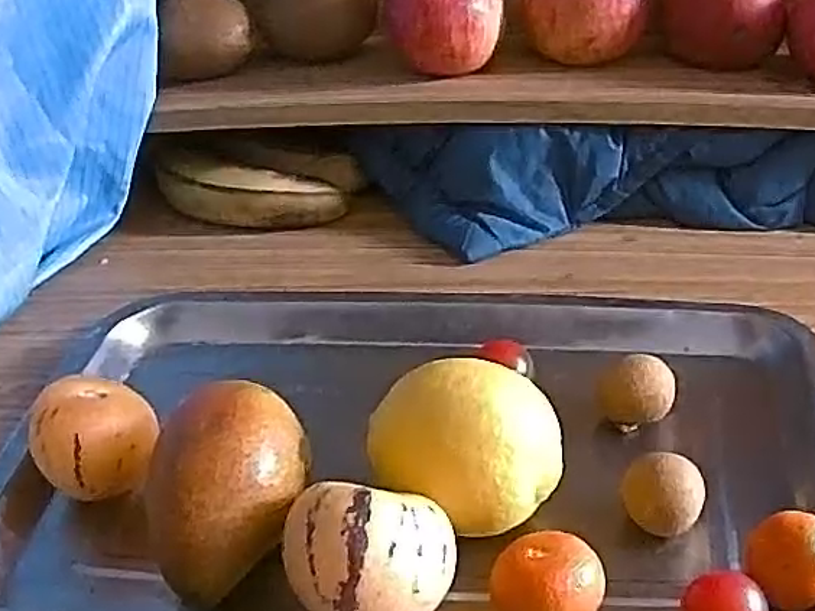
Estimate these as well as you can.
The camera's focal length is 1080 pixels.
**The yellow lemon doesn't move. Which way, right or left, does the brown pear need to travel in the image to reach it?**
Right

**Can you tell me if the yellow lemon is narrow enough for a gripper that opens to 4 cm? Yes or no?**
No

